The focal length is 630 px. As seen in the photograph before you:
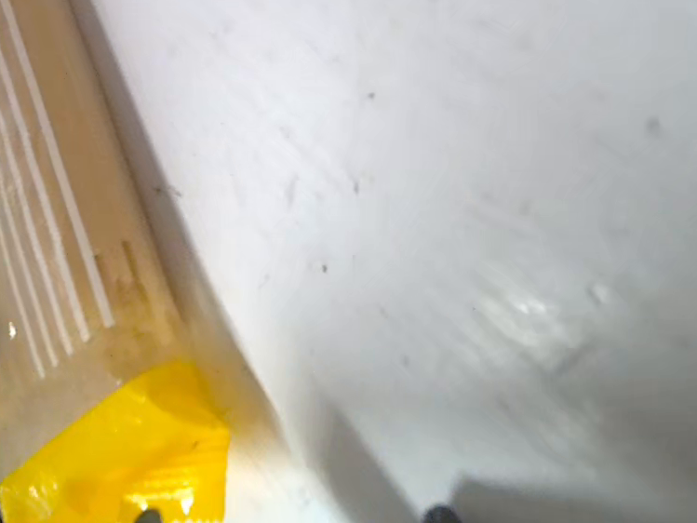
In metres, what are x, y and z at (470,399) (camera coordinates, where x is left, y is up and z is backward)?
(-0.017, -0.018, -0.096)

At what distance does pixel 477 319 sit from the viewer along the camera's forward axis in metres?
0.093

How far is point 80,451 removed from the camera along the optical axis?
4.84 inches

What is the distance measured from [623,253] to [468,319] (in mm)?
23

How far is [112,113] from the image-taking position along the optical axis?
0.461 feet

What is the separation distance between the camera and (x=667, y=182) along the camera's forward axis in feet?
0.247

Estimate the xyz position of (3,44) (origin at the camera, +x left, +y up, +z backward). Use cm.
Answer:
(7.8, 4.6, -13.2)

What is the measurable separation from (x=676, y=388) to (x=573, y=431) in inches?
0.55

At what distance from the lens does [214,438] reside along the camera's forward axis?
0.403ft

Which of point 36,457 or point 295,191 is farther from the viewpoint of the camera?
point 36,457

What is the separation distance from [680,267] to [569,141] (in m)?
0.018

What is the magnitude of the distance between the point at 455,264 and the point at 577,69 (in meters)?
0.030

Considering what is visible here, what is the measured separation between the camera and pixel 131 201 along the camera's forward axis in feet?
0.424

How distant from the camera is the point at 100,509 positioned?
13.0 cm

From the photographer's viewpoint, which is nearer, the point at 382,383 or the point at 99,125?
the point at 382,383

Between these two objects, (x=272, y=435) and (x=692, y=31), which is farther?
(x=272, y=435)

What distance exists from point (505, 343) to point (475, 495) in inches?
0.89

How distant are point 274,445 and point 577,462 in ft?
0.186

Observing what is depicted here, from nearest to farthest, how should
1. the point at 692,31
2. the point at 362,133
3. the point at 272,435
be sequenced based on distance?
the point at 692,31, the point at 362,133, the point at 272,435

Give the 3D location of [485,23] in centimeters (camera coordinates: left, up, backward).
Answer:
(-1.8, 3.0, -8.3)

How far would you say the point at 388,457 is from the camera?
10.7cm

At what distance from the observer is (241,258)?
0.397 feet

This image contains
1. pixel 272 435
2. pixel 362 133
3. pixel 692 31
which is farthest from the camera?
pixel 272 435
